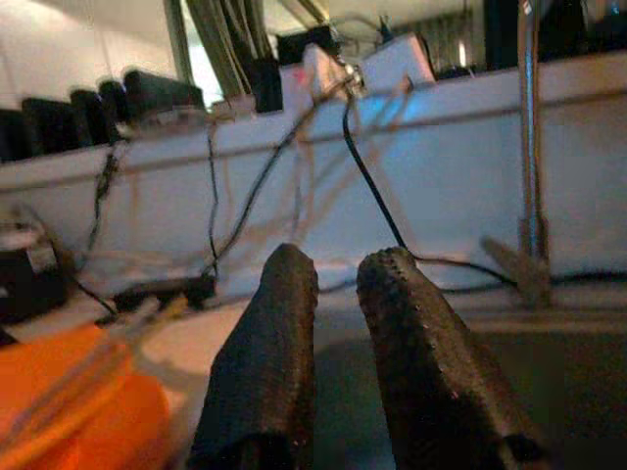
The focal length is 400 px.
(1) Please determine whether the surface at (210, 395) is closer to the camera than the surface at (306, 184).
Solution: Yes
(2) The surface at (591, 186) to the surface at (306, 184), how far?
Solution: 30.6 cm
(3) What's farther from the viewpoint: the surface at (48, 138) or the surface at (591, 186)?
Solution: The surface at (48, 138)
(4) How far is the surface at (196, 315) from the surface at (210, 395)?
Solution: 45.5 cm
